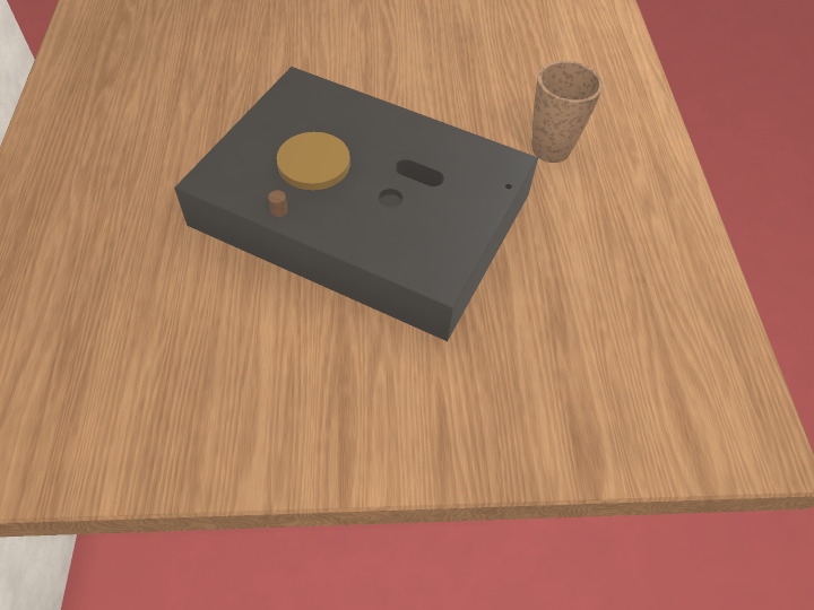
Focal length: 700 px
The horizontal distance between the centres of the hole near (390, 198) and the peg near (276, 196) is 0.08 metres.
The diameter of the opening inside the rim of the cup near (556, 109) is 0.04 metres.
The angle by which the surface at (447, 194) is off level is 0°.
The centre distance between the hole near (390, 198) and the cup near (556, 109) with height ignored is 0.17 metres.
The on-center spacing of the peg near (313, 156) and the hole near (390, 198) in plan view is 0.06 metres.
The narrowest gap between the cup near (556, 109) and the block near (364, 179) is 0.04 metres.
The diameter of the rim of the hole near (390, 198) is 0.02 metres.
